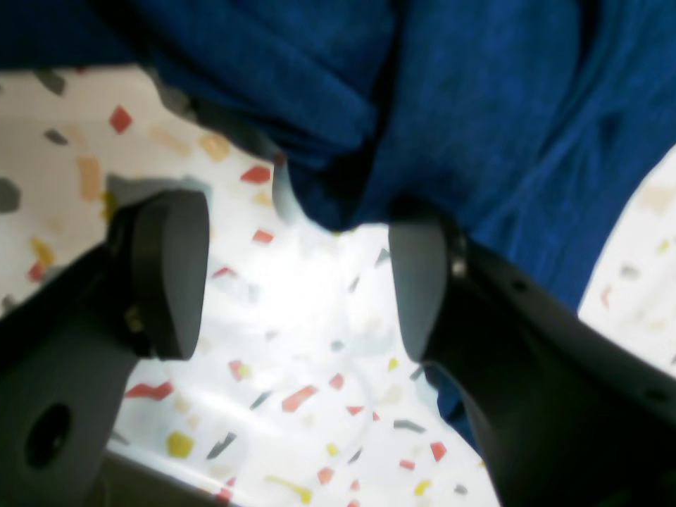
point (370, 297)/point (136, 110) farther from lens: point (370, 297)
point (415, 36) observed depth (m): 0.110
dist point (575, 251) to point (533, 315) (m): 0.127
